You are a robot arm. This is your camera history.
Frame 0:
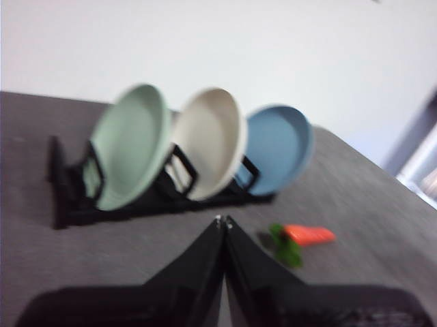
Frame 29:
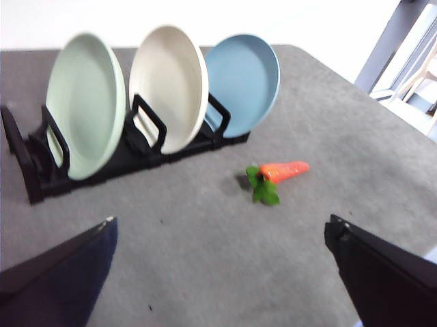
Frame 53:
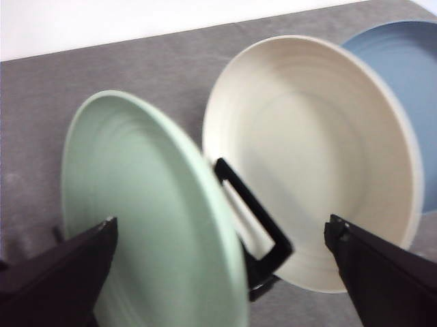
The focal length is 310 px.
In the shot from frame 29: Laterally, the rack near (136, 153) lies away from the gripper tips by 0.148 m left.
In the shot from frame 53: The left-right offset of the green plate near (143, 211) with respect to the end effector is 0.056 m left.
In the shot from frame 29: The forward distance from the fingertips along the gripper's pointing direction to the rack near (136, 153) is 0.389 m.
